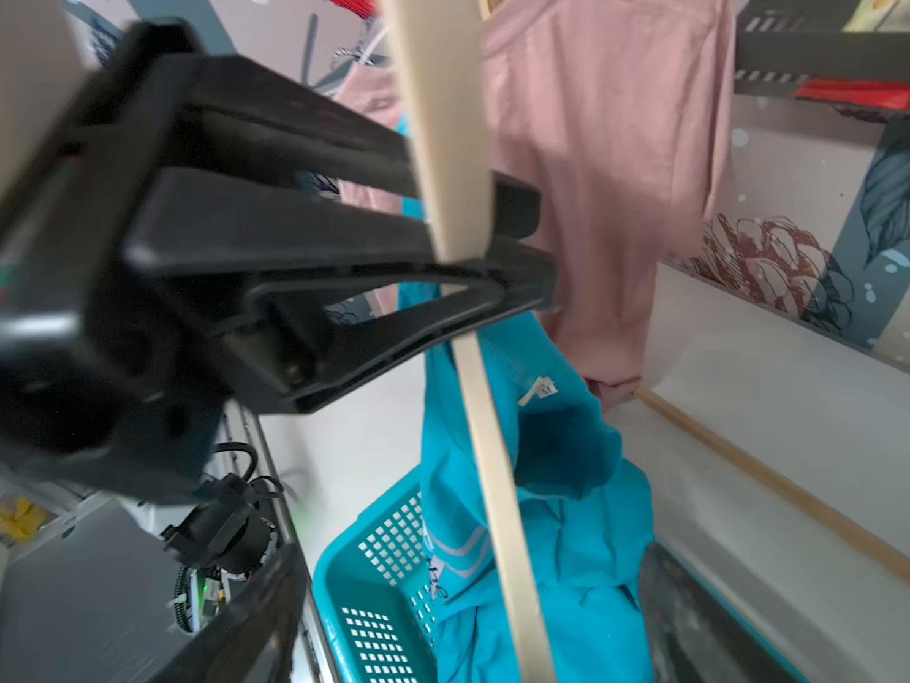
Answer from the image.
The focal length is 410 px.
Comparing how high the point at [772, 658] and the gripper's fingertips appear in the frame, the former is lower.
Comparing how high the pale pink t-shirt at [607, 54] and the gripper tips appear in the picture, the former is higher.
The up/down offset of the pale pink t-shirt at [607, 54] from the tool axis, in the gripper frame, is 0.127 m up.
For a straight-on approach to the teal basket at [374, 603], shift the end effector 0.100 m to the left and 0.347 m down.
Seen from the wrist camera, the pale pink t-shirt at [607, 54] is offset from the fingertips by 0.123 m to the right.
